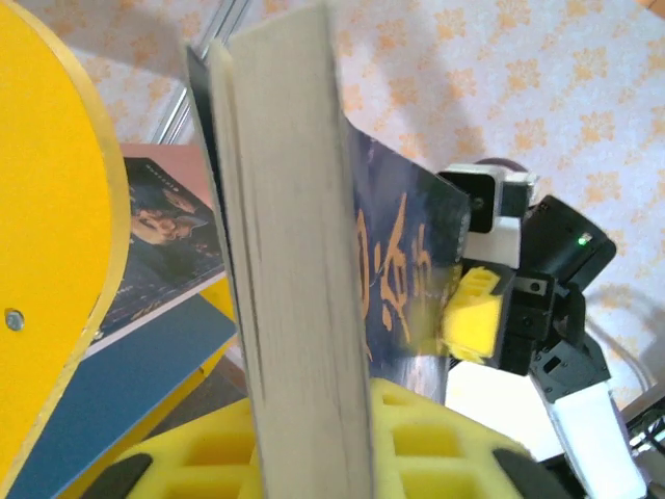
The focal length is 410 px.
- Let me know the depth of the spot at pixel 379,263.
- 0.124 meters
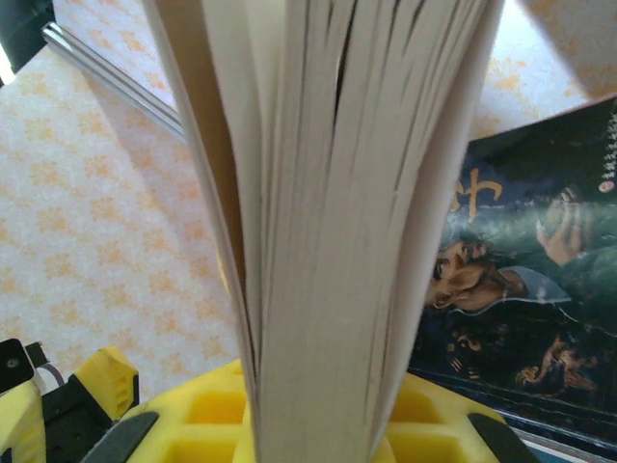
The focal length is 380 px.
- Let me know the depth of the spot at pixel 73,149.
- 0.789 meters
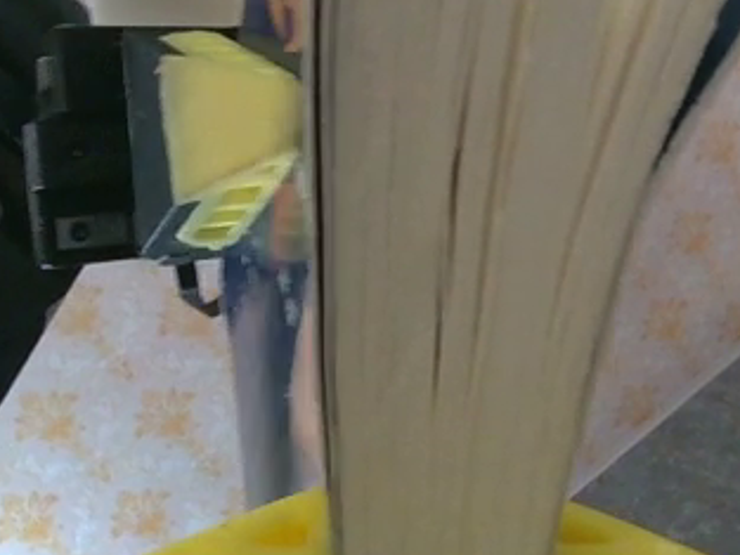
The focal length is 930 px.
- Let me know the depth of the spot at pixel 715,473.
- 0.786 meters
